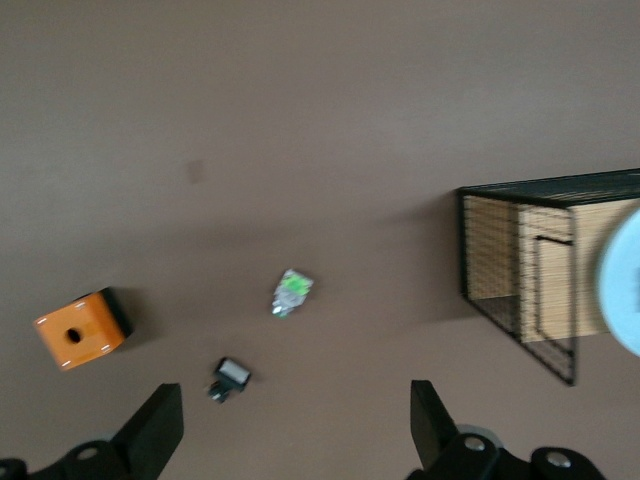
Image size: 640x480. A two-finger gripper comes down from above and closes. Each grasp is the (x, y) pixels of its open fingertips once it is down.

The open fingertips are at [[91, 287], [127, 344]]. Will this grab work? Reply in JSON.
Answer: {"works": true}

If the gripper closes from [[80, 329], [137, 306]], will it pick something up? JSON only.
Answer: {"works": false, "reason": "finger_hits_object"}

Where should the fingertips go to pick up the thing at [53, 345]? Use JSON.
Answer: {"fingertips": [[91, 288], [120, 348]]}

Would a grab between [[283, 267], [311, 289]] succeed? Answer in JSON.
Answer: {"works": true}

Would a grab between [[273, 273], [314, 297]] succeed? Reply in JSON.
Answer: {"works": true}

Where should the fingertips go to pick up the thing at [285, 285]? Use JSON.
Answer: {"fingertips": [[272, 282], [308, 301]]}

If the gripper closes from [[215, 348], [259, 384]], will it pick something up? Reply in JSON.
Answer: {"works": true}

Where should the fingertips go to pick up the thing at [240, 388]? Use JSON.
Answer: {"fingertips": [[205, 368], [262, 375]]}

